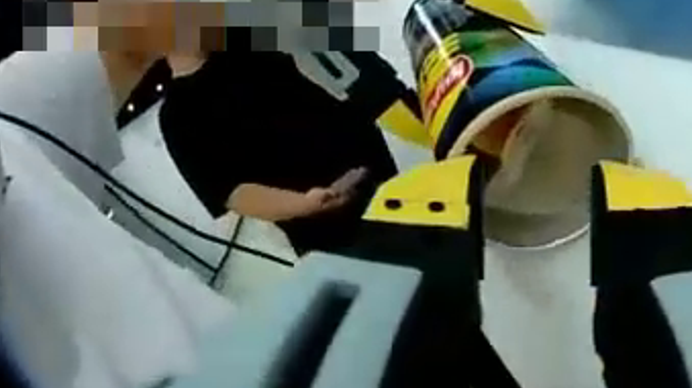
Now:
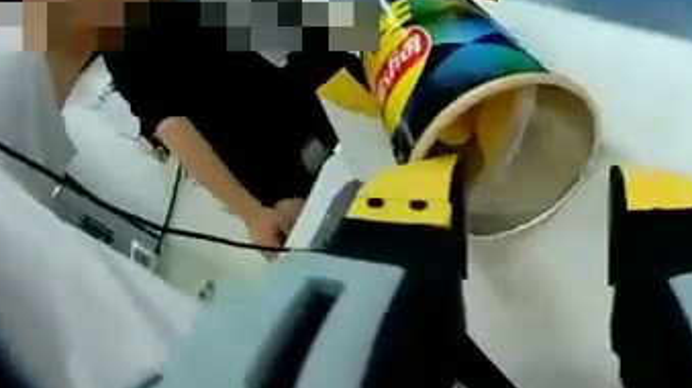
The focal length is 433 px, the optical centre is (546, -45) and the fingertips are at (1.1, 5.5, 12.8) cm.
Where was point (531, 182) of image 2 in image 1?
[568, 200]
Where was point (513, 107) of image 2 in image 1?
[542, 121]
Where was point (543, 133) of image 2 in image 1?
[579, 154]
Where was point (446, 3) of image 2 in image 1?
[491, 36]
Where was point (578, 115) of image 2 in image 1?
[607, 132]
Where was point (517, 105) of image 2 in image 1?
[546, 118]
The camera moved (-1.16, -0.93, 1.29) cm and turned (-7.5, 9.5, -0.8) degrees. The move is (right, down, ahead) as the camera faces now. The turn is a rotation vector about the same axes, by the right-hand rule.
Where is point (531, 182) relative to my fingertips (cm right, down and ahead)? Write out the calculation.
In image 1: (568, 200)
Lens distortion: too large to triangulate
Depth by eye: about 14.9 cm
Right of the camera: about -0.6 cm
Down from the camera: about 8.7 cm
From the fingertips = (right, down, depth) - fingertips = (-0.6, 8.7, 14.9) - (1.1, 5.5, 12.8) = (-1.7, 3.2, 2.1) cm
Between the fingers? no
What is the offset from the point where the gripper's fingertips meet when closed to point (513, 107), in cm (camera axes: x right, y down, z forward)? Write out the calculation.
In image 1: (542, 121)
Lens distortion: too large to triangulate
Depth by eye: about 16.0 cm
Right of the camera: about -1.3 cm
Down from the camera: about 5.9 cm
From the fingertips = (right, down, depth) - fingertips = (-1.3, 5.9, 16.0) - (1.1, 5.5, 12.8) = (-2.4, 0.4, 3.2) cm
Between the fingers? no
